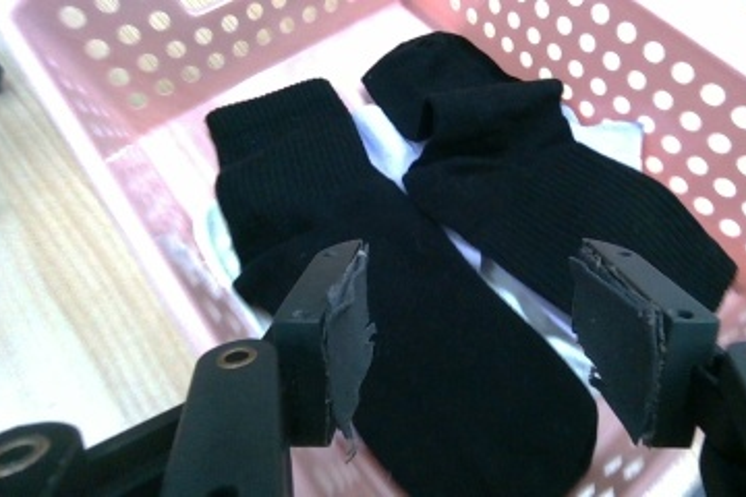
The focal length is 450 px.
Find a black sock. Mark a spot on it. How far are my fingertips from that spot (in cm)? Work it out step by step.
Where the fingertips would meet: at (468, 274), depth ~ 11.2 cm
Black sock: at (504, 181), depth ~ 20.9 cm
Ahead = object depth - fingertip depth = 20.9 - 11.2 = 9.7 cm
Right of the fingertips ~ 2.5 cm
Down from the fingertips ~ -3.7 cm
Straight-line distance = sqrt(ahead**2 + right**2 + down**2) = sqrt(9.7**2 + 2.5**2 + (-3.7)**2) = 10.7 cm
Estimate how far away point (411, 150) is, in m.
0.23
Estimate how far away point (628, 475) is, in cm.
14.7
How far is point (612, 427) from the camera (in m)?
0.18
